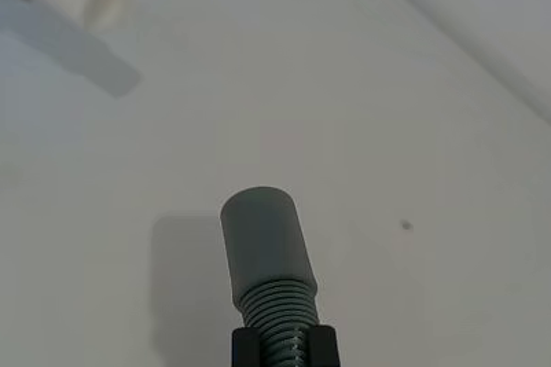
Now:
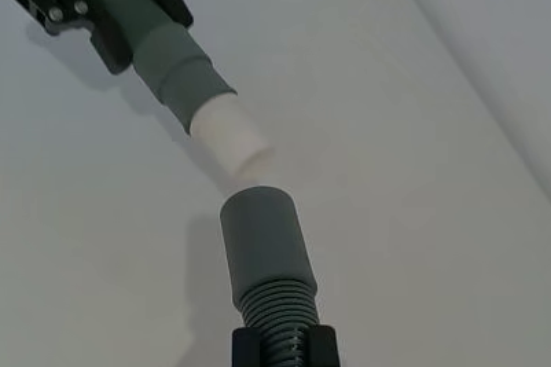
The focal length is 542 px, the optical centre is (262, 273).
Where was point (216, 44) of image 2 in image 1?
out of view
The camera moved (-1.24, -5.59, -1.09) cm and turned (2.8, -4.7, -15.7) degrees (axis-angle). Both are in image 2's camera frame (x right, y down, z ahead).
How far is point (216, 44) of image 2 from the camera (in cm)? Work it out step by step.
In image 1: out of view, so can't triangulate
Depth ≈ 31.3 cm
